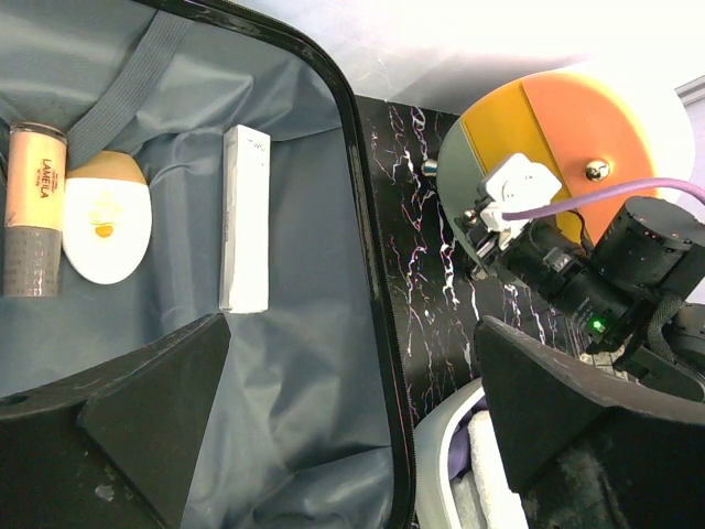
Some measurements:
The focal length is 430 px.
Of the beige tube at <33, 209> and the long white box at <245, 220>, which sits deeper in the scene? long white box
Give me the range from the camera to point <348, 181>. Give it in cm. 36.2
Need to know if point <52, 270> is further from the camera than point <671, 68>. No.
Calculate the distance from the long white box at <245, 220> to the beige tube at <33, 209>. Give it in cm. 14.9
